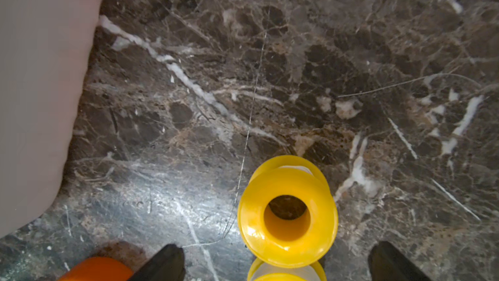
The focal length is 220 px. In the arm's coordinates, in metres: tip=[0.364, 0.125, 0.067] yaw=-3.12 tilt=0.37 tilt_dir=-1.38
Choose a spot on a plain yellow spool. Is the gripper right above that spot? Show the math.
Plain yellow spool: at (289, 243)
Going straight down, the gripper lands at: (283, 199)
Gap right in the image ~ 0.005 m
Gap up in the image ~ -0.015 m
Image right, in the arm's axes = (cos(yaw), sin(yaw)) = (cos(-3.12), sin(-3.12)) = (-1.000, -0.022)
Image up, in the arm's axes = (-sin(yaw), cos(yaw)) = (0.022, -1.000)
Move = gap right * image right + gap up * image up = 0.005 * (-1.000, -0.022) + (-0.015) * (0.022, -1.000) = (-0.005, 0.015) m
Goal = tip + move = (0.364, 0.125) + (-0.005, 0.015) = (0.359, 0.140) m
Distance to move = sqrt((-0.005)**2 + 0.015**2) = 0.016 m
Lined up (within 0.02 m)? 0.016 < 0.02, so yes
